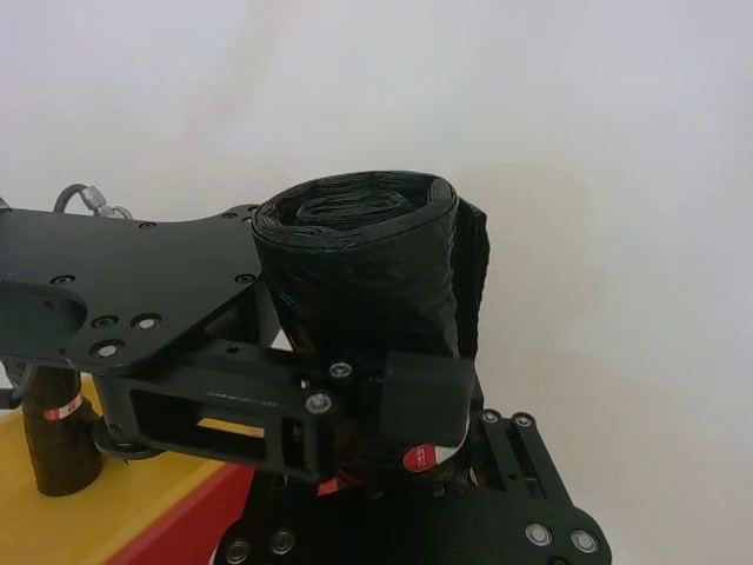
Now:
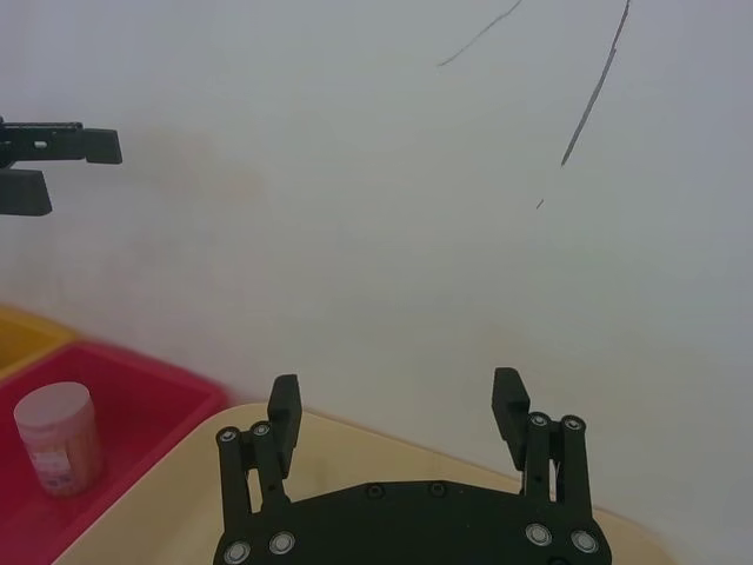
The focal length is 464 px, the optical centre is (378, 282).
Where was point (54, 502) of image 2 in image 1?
out of view
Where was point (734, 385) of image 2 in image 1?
out of view
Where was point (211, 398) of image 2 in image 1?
out of view
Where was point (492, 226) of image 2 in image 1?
out of view
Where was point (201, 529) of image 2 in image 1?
out of view
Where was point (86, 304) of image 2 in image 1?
hidden
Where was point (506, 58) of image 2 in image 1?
out of view
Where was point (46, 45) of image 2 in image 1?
[280, 86]
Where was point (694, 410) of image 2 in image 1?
out of view
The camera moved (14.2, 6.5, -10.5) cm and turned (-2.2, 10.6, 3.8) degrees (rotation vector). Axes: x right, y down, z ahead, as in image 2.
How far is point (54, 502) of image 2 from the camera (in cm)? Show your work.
In image 1: out of view, so can't triangulate
Depth by eye ≈ 36.6 cm
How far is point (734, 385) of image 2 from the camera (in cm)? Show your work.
In image 1: out of view, so can't triangulate
Depth by eye ≈ 25.4 cm
